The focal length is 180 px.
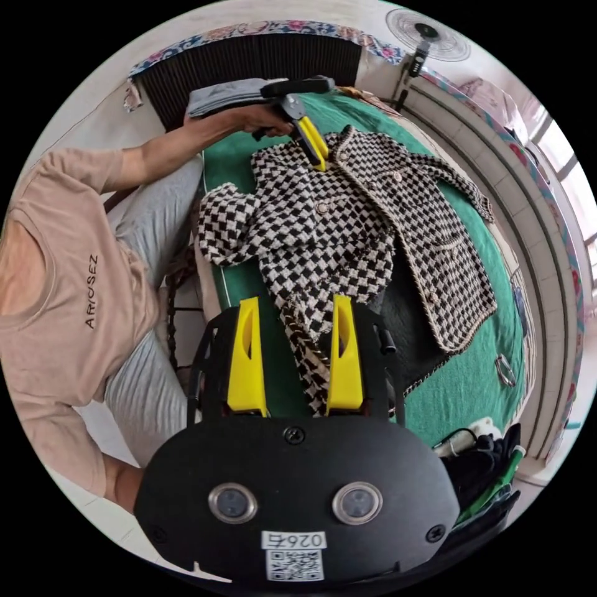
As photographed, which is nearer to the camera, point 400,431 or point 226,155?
point 400,431

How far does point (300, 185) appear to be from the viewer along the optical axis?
0.264m

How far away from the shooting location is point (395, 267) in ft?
0.889

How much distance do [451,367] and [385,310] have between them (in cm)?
20.1

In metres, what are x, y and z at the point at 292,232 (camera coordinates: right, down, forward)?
(-0.013, -0.104, 0.249)

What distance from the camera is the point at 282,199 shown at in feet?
0.860

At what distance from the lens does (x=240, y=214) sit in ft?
0.787

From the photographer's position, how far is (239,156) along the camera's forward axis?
310 millimetres

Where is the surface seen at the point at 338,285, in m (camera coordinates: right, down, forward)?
(0.054, -0.025, 0.247)

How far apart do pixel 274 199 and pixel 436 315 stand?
34.0cm

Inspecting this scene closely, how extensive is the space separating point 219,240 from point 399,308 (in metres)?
0.304

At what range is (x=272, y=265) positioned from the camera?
251mm

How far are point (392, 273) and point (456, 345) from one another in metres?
0.177

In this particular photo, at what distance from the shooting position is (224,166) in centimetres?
30.2

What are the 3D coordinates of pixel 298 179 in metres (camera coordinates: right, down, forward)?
(-0.005, -0.219, 0.267)

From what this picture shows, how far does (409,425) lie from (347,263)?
1.009ft

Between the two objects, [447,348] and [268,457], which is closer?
[268,457]

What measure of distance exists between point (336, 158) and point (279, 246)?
0.906ft

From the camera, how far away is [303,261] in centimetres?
25.6

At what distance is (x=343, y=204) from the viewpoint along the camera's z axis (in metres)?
0.289

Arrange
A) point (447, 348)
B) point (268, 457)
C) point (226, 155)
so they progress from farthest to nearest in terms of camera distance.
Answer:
1. point (226, 155)
2. point (447, 348)
3. point (268, 457)

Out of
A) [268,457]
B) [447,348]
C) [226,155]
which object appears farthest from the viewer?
[226,155]

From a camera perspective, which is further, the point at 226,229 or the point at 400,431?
the point at 226,229
